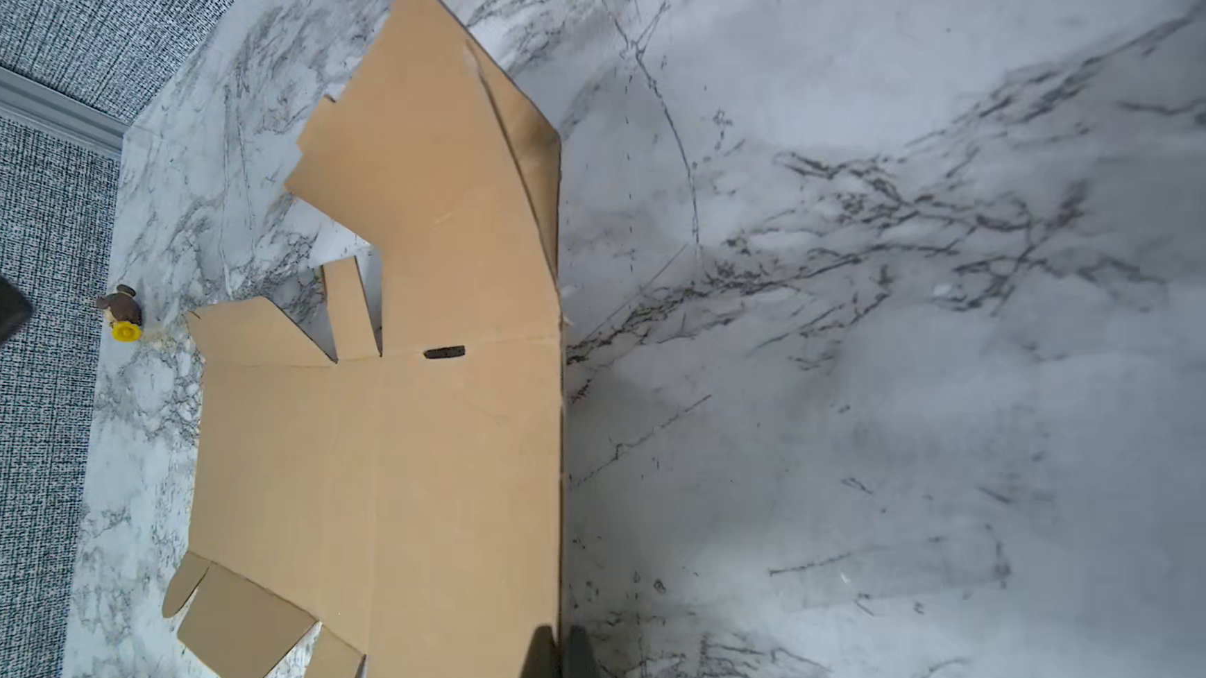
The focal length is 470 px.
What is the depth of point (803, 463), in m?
0.15
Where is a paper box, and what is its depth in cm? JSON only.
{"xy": [379, 499], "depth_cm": 22.7}
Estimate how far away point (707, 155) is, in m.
0.17
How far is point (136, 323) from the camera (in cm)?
51.0
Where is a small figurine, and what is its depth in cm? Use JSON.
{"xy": [120, 305], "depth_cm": 50.3}
